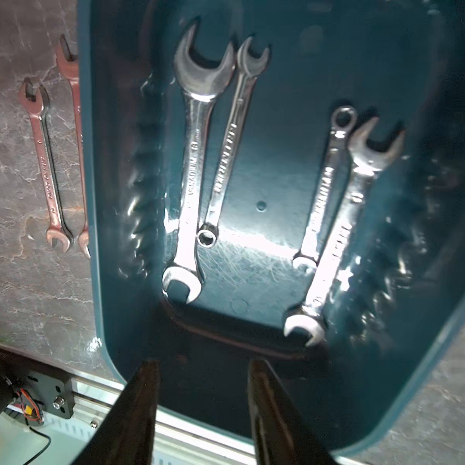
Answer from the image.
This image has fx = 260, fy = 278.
fingertips to the slim combination wrench at pixel 229,144 under 30 centimetres? True or false?
true

whats the distance gripper tips -> the broad open-end wrench at pixel 192,169
[centimeters]
11.7 centimetres

my fingertips and the longer open-end wrench at pixel 341,233, less than 6 centimetres apart? True or false?
false

How far must the end effector travel sideways and vertically to aim directly at the short combination wrench at pixel 323,189? [centimeters]
7.3 centimetres to the right; 3.8 centimetres up

From the fingertips, how far forward (along the gripper axis) is the short combination wrench at pixel 323,189? [centimeters]
8.8 centimetres

